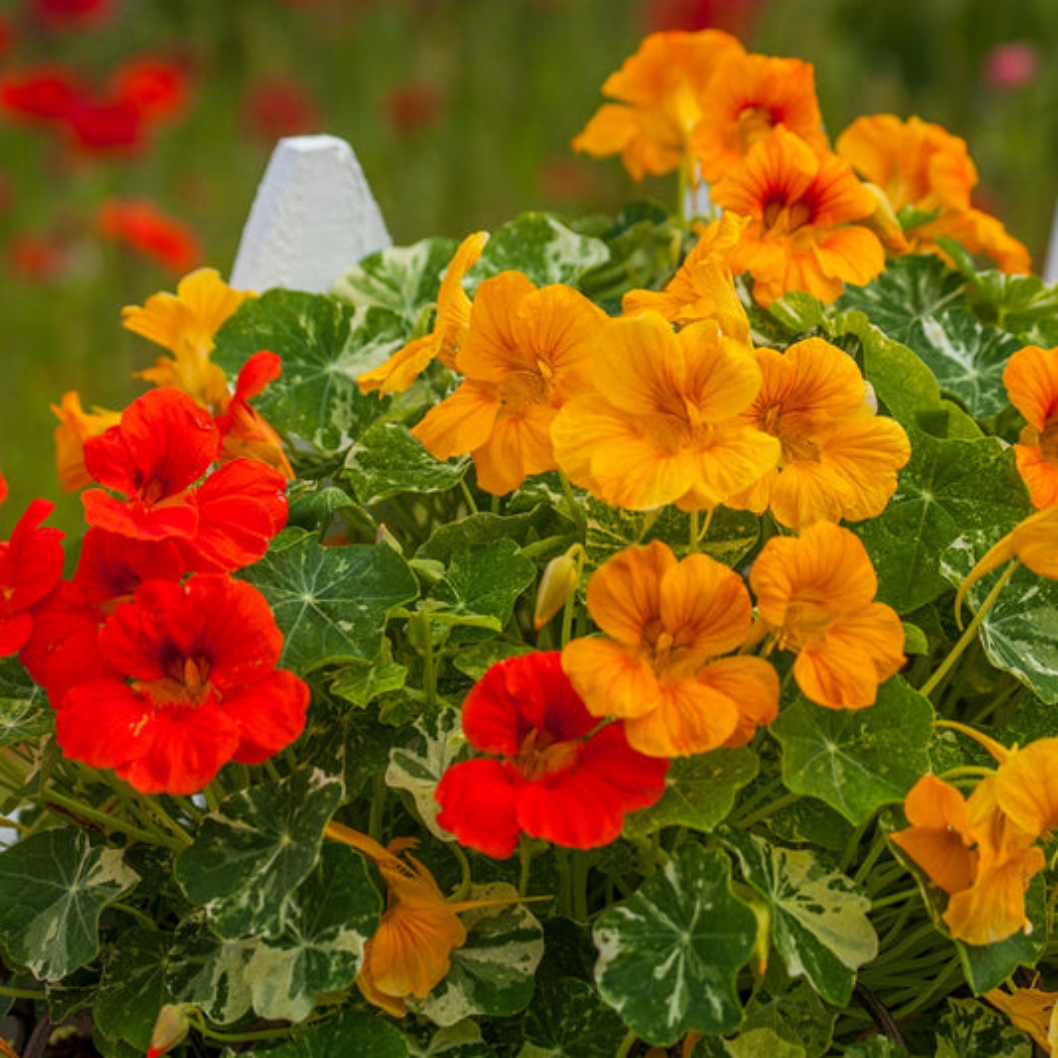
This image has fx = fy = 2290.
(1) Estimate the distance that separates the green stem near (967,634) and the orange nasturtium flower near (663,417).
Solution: 9.9 centimetres.
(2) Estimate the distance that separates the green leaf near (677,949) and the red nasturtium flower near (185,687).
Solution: 13.4 centimetres.
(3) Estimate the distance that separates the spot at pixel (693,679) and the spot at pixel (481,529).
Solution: 11.1 centimetres.
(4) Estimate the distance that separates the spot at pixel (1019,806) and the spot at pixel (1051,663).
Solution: 7.6 centimetres.
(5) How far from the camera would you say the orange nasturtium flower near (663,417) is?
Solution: 54.4 centimetres.
